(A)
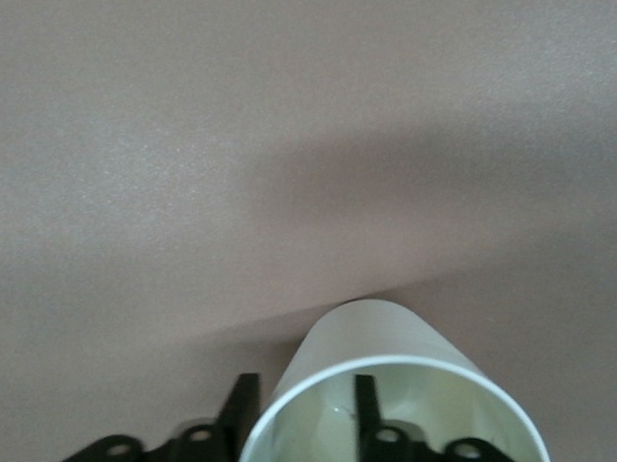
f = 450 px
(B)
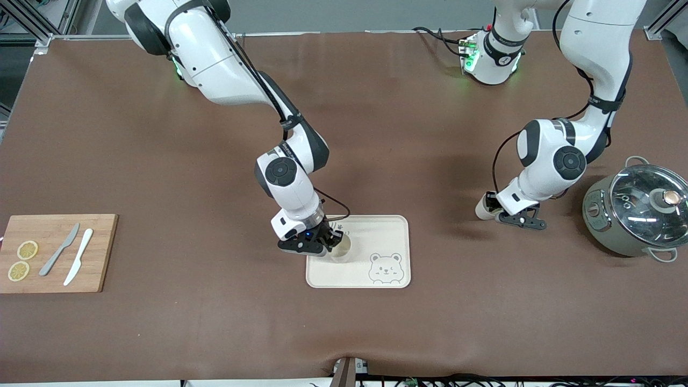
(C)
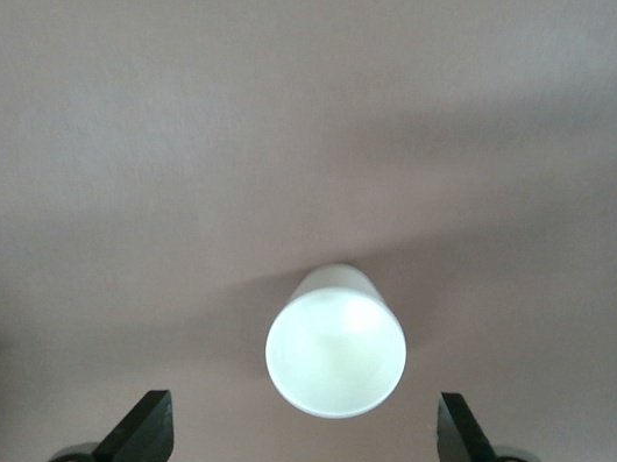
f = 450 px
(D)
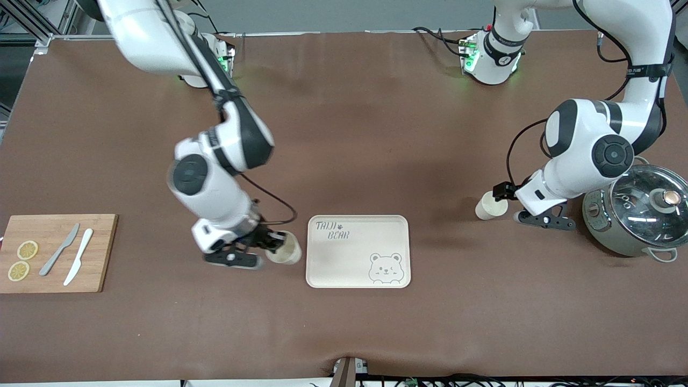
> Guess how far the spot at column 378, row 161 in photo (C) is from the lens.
The camera is 0.305 m from the spot at column 378, row 161 in photo (C).
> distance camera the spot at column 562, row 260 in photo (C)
I'd estimate 0.315 m.
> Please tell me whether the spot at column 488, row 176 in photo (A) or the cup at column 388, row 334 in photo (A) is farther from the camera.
That's the spot at column 488, row 176 in photo (A).
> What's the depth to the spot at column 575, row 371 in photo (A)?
I'd say 0.185 m.
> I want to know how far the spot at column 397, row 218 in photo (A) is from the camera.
Somewhere near 0.178 m.
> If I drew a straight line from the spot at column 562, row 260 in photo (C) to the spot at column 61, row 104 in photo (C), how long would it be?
roughly 0.360 m
